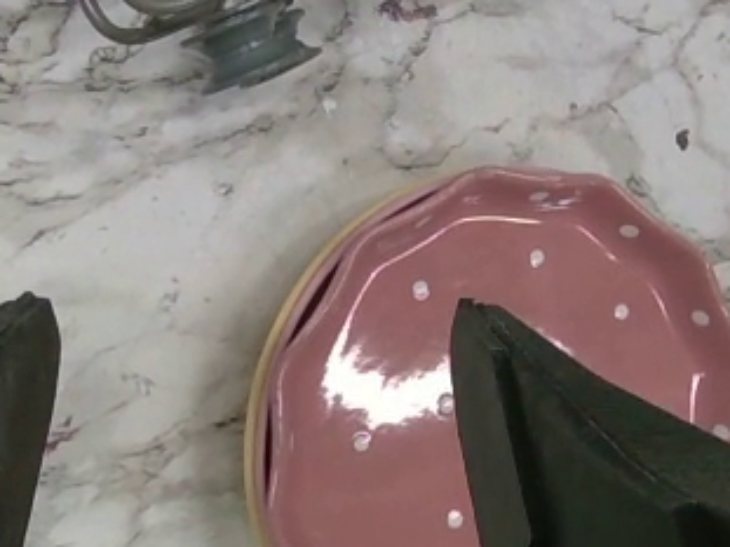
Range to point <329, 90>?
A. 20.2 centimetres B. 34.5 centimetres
B. 34.5 centimetres
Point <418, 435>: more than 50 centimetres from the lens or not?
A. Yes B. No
B. No
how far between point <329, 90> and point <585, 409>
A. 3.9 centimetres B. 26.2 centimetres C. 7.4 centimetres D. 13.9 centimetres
B. 26.2 centimetres
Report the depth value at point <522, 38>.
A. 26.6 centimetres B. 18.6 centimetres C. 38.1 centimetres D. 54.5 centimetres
C. 38.1 centimetres
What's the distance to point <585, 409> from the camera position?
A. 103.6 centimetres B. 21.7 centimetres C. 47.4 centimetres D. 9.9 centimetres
D. 9.9 centimetres
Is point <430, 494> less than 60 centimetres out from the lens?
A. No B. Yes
B. Yes
